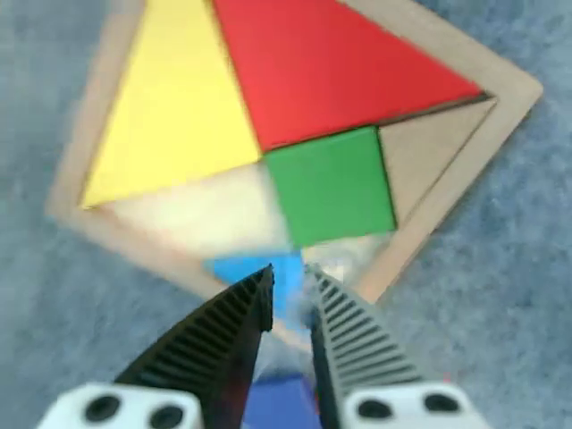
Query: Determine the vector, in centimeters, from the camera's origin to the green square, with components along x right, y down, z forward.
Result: [1.4, -1.0, 13.0]
